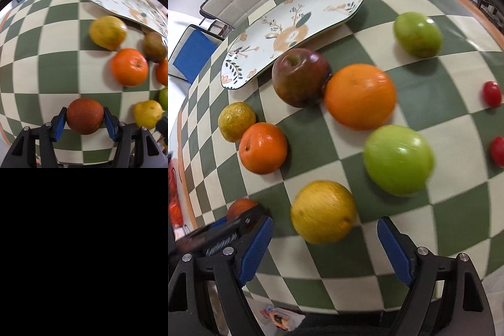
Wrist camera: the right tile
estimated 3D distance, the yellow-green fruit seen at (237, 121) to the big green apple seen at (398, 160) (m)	0.186
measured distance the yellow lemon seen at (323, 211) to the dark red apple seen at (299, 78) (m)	0.119
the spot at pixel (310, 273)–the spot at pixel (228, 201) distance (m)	0.197
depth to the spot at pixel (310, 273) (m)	0.195
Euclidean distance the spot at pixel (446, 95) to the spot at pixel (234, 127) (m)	0.253
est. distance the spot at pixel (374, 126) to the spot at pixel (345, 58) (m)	0.104
